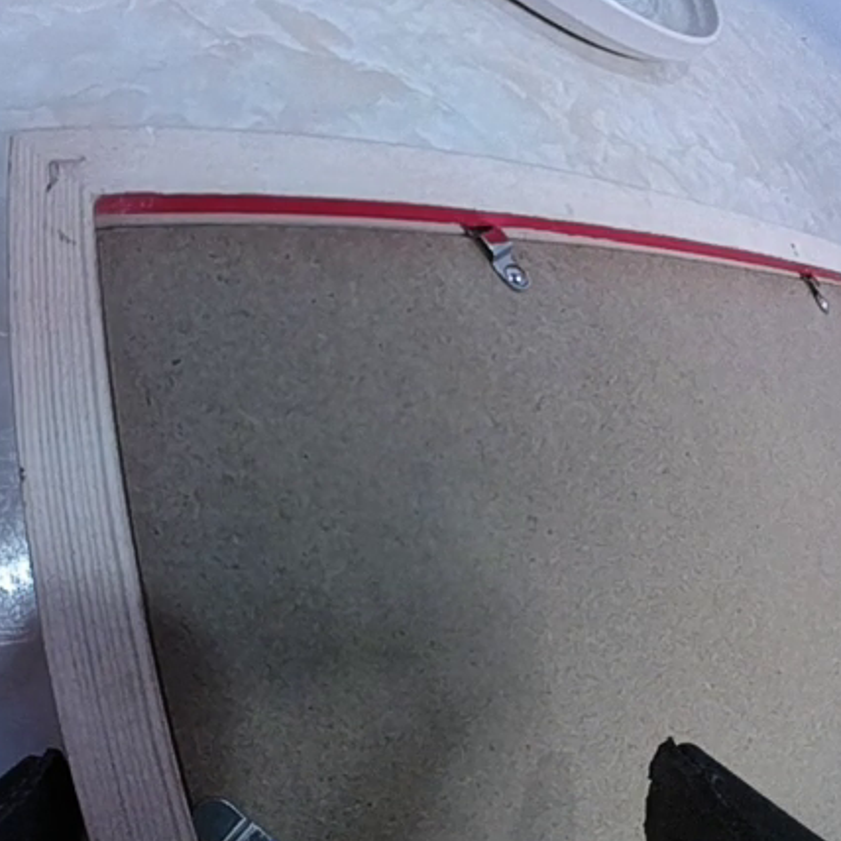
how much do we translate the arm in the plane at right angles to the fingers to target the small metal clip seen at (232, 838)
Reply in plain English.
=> In the wrist camera view, aligning the jaws with the small metal clip seen at (232, 838) takes a move of 19 millimeters to the left and 8 millimeters down.
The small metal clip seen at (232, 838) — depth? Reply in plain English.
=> Along the camera's viewing axis, the small metal clip seen at (232, 838) is 95 millimeters out.
